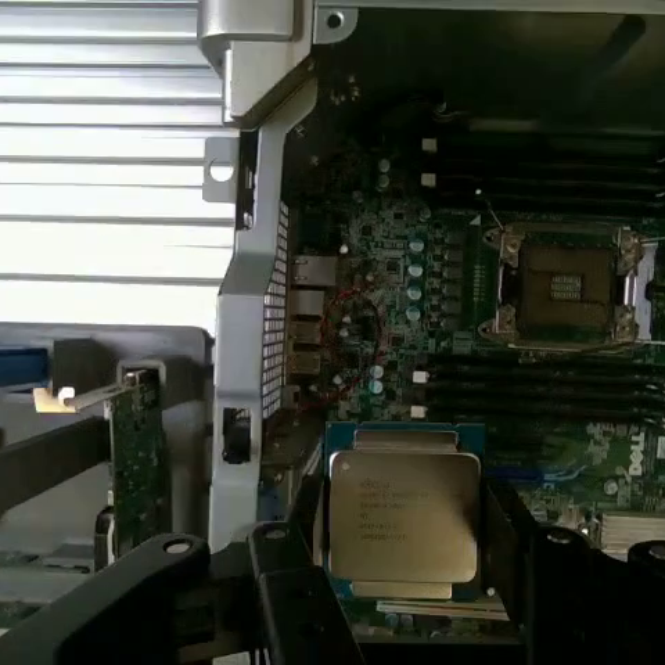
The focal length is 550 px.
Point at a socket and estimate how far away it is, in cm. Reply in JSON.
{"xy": [564, 286], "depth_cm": 33.0}
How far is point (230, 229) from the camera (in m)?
0.360
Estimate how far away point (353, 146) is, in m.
0.339
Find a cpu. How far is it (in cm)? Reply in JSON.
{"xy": [406, 516], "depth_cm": 13.4}
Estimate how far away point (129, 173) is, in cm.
36.2
